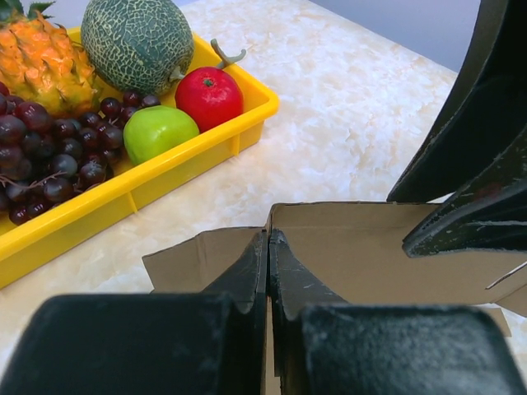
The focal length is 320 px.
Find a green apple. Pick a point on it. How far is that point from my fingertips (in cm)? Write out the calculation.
Where the fingertips would meet: at (269, 239), depth ~ 14.9 cm
Green apple: at (156, 129), depth ~ 29.5 cm
Ahead = object depth - fingertip depth = 29.5 - 14.9 = 14.6 cm
Right of the fingertips ~ -10.3 cm
Down from the fingertips ~ -8.2 cm
Distance = sqrt(ahead**2 + right**2 + down**2) = sqrt(14.6**2 + (-10.3)**2 + (-8.2)**2) = 19.7 cm
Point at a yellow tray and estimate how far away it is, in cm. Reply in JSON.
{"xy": [30, 244], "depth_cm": 24.1}
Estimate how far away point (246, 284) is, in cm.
8.6
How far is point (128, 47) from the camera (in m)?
0.32
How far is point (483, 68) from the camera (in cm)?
11.9
